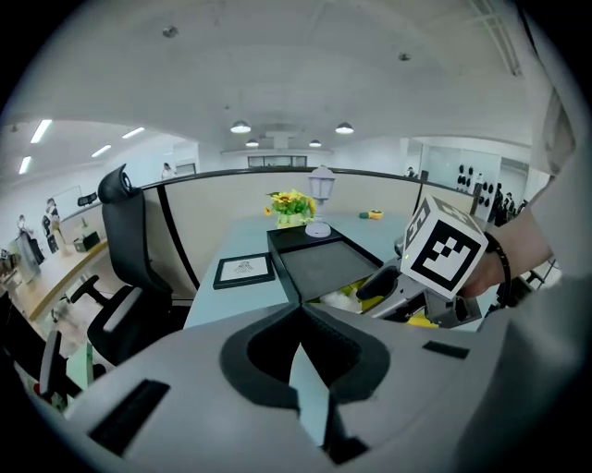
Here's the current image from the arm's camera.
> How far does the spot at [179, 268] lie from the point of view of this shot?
803 mm.
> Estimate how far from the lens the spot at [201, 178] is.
604 mm.
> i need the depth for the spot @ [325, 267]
295 mm.
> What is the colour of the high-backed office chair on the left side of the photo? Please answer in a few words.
Black
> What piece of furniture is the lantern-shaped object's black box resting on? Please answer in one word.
Desk
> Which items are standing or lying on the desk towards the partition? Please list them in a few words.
Flowers, a lantern-shaped lamp, a framed picture, a box, a small yellow and green object
